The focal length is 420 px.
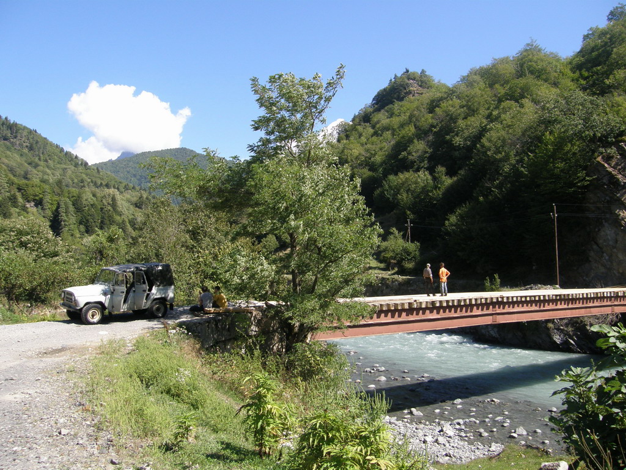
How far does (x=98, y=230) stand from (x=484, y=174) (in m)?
45.1

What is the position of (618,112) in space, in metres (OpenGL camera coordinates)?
(28.08, 11.19, -38.50)

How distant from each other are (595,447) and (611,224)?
35.8 meters

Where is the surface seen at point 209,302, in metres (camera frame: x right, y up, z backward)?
(-3.91, -2.54, -15.94)

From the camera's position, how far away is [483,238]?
142 feet

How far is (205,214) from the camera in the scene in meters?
30.2

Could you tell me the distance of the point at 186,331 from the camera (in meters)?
13.5

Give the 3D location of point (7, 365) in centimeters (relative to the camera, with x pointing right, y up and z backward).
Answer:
(-727, -309, -999)

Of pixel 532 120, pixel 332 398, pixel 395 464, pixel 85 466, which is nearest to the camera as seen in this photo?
pixel 395 464

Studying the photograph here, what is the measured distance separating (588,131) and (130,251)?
39920mm

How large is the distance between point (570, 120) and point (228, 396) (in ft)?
133

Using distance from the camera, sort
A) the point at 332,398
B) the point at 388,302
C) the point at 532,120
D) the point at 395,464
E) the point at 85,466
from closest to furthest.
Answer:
the point at 395,464, the point at 85,466, the point at 332,398, the point at 388,302, the point at 532,120

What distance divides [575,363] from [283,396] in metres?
20.1

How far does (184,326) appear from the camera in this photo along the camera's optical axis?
13.8 meters

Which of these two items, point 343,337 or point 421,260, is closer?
point 343,337

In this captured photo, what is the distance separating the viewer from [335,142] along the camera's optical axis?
18.3 m

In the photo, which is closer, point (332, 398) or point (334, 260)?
point (332, 398)

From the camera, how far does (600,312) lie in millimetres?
24438

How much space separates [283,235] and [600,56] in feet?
204

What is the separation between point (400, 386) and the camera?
62.7 ft

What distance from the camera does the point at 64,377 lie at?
9.00 metres

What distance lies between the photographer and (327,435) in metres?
4.77

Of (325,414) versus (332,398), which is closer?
(325,414)
